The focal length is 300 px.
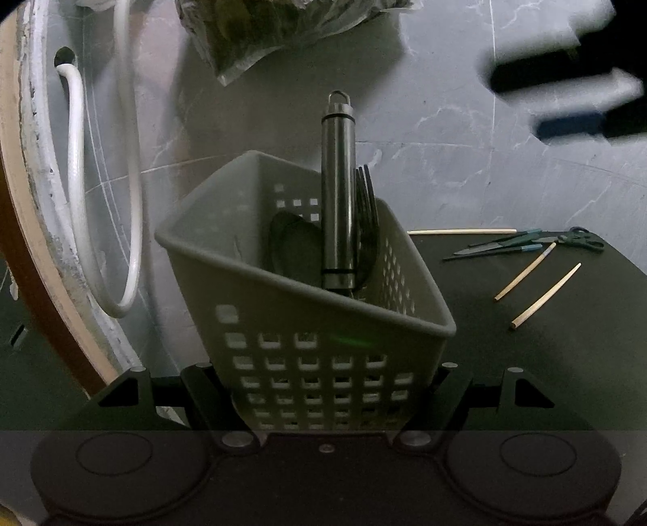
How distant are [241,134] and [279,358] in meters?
0.359

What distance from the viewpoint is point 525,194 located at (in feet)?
1.361

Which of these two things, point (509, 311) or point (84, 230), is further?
point (509, 311)

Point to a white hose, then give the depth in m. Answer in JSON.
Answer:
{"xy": [77, 182], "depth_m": 0.200}

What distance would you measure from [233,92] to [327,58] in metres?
0.128

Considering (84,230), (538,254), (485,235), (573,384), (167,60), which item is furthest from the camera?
(485,235)

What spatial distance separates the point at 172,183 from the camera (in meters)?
0.385

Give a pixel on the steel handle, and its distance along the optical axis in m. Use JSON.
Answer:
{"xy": [339, 195], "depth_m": 0.150}

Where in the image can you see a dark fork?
(368, 211)

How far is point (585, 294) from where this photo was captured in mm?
294

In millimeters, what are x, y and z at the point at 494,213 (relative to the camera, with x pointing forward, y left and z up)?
(434, -272, 104)

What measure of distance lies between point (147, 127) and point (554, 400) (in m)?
0.488

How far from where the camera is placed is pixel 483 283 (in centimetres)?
33.0

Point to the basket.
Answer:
[282,282]

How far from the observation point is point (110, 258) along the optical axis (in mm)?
401

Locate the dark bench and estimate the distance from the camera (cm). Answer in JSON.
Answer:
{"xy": [565, 364], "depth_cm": 21.3}

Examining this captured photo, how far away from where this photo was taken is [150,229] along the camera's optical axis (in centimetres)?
42.2

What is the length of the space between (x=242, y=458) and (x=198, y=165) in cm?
41.2

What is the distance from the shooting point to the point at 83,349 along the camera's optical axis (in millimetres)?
367

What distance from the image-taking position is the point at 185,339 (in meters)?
0.549

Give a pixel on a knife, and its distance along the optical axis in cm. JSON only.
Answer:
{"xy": [494, 245], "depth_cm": 40.3}

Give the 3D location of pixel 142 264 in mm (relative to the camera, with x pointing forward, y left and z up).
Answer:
(455, 323, 22)

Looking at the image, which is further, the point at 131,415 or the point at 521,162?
the point at 521,162
